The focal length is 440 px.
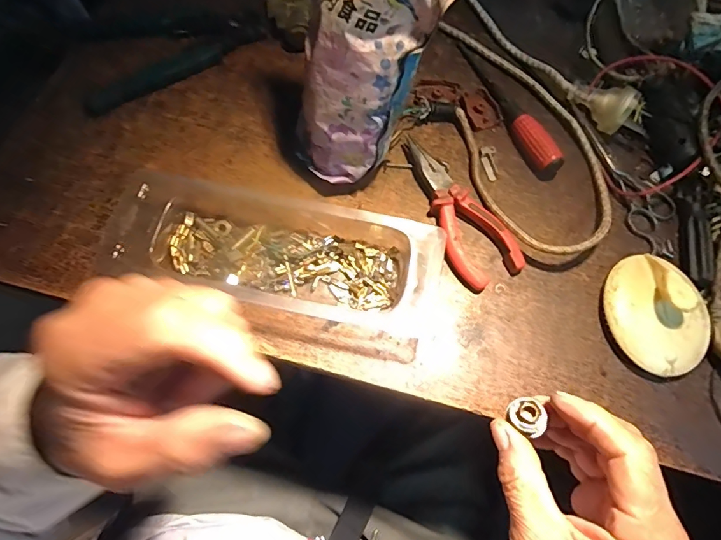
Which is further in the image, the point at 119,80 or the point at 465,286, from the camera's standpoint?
the point at 119,80

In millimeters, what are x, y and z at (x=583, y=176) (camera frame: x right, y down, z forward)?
(198, -83, 387)

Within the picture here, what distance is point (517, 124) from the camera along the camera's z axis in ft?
1.277

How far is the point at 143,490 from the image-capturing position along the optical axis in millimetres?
527

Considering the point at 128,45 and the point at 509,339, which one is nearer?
the point at 509,339

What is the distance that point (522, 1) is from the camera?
0.468 meters

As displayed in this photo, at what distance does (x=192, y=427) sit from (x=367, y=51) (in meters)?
0.240

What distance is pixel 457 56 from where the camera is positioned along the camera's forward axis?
1.447ft

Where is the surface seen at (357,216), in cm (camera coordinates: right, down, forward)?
(-0.2, -4.1, 32.9)

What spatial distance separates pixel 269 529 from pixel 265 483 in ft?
0.304

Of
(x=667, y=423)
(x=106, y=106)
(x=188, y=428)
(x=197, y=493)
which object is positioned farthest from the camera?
(x=197, y=493)

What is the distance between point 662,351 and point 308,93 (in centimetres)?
32.1

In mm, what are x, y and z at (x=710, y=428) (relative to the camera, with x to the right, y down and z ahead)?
(255, 115, 318)

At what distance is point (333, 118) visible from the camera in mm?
322

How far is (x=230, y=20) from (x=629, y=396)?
481 mm

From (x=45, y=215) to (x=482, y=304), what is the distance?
0.363m

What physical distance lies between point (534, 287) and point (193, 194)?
0.285 meters

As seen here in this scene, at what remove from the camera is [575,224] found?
37.1 cm

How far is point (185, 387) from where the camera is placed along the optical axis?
7.24 inches

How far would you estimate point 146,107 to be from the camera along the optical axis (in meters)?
0.403

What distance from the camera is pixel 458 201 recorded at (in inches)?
14.25

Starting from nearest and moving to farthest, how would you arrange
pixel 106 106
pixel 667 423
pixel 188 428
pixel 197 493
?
pixel 188 428 → pixel 667 423 → pixel 106 106 → pixel 197 493

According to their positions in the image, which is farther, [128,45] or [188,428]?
[128,45]
